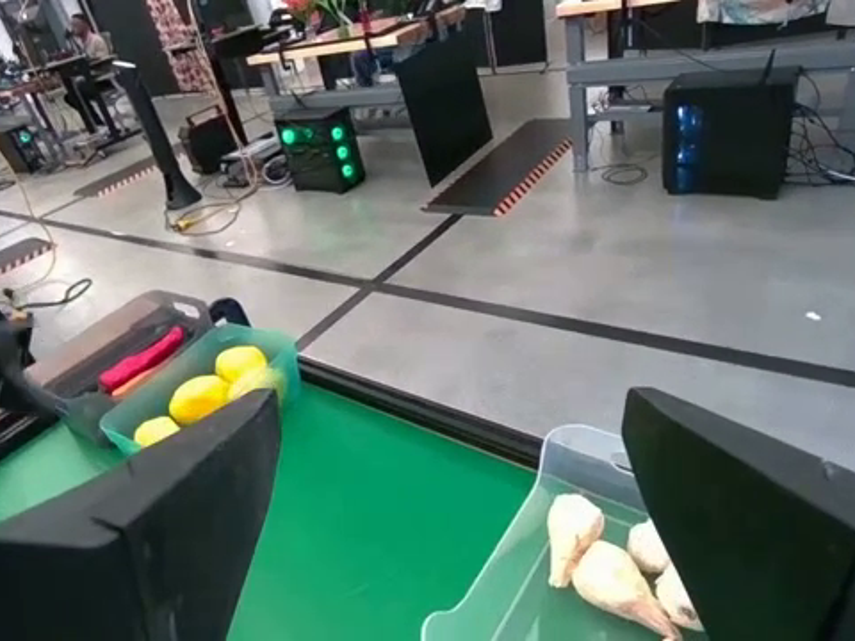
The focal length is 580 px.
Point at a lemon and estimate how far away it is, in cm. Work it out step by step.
Position in the image: (202, 394)
Edges: (170, 413), (225, 382)
Apparent size = sqrt((225 - 170)**2 + (413 - 382)**2) = 63 px
True size ~ 6.8 cm
Depth = focal length * true size / apparent size = 580 * 6.8 / 63 = 62.6 cm
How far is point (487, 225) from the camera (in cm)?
293.8
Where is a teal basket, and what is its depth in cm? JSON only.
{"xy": [145, 403], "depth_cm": 65.5}
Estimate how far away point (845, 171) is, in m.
2.532
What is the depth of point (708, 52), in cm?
263.8
